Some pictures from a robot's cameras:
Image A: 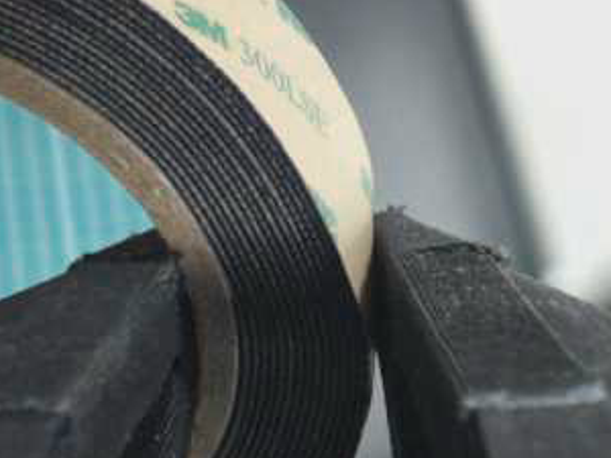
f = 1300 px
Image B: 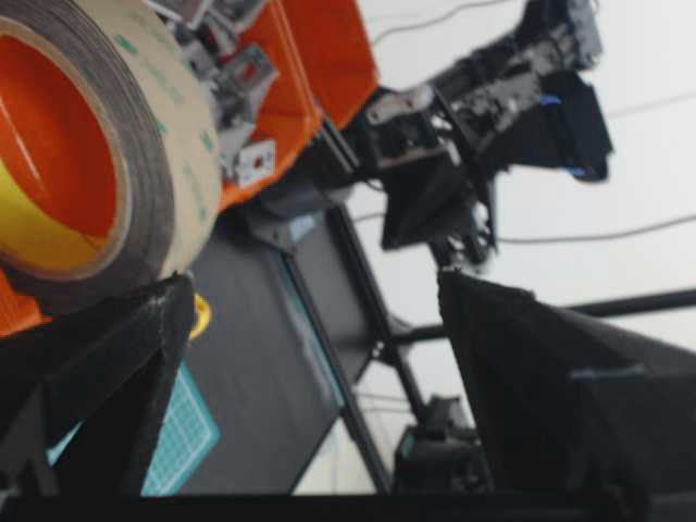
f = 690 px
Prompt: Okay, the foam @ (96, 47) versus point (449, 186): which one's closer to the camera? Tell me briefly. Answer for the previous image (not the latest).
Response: Weighing the foam @ (96, 47) against point (449, 186) for camera distance, the nearer is the foam @ (96, 47).

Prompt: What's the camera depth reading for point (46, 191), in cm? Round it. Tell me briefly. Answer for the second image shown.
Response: The estimated depth of point (46, 191) from the camera is 25 cm.

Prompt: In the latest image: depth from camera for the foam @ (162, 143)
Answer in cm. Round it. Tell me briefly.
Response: Relative to the camera, the foam @ (162, 143) sits at a depth of 20 cm.

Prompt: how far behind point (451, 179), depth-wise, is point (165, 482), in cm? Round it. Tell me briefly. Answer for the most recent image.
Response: The camera's distance to point (165, 482) is greater than its distance to point (451, 179) by 15 cm.

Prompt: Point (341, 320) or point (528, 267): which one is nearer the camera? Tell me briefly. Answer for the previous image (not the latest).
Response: The nearer to the camera, of point (341, 320) and point (528, 267), is point (341, 320).

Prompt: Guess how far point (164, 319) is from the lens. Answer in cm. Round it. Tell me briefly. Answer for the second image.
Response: The distance between the lens and point (164, 319) is 14 cm.

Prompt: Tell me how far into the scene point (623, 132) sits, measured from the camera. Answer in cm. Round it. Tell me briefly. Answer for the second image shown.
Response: Point (623, 132) is at a depth of 165 cm.

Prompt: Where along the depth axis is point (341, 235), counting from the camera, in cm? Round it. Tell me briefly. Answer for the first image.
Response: From the lens, point (341, 235) is about 13 cm away.

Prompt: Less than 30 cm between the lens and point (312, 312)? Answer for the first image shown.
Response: yes

